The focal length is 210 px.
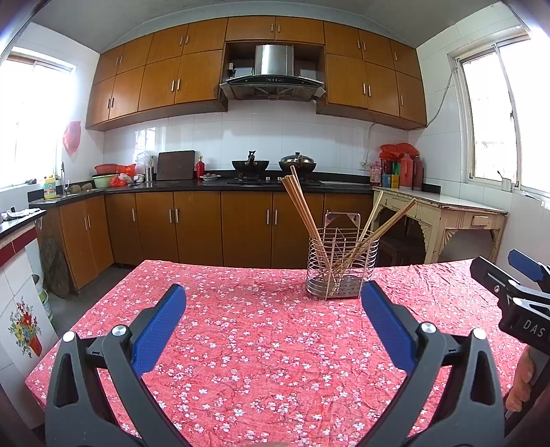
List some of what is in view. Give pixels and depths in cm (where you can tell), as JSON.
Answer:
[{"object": "table stand brown kitchen cabinets", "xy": [193, 224], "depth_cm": 153.6}, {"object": "wire utensil holder", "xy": [342, 266]}, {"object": "stove", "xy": [264, 181], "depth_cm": 164.4}, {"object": "cream side table", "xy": [443, 213], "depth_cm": 74.5}, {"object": "red floral tablecloth", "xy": [261, 344], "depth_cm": 28.8}]

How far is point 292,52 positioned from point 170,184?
1.618m

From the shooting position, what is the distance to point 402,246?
120.4cm

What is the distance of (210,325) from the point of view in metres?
0.321

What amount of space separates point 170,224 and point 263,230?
742 mm

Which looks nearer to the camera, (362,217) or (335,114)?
(362,217)

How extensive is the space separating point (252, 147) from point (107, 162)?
1808 millimetres

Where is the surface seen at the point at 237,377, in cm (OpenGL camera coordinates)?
(-4.9, -20.2, -22.1)

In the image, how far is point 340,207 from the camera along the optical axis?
154.9 centimetres

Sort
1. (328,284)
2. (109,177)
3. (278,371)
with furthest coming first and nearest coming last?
1. (109,177)
2. (328,284)
3. (278,371)

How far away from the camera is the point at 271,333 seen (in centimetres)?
31.4

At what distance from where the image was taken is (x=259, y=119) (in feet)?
6.221

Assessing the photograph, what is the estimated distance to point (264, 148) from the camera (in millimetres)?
1965

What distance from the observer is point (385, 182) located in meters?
1.905

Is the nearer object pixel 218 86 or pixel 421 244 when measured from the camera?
pixel 421 244

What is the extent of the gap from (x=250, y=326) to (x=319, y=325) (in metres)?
0.119

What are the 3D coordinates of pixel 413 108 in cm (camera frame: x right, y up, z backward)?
(137.9, 113.5, -153.7)

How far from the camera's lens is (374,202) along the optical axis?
4.892 feet
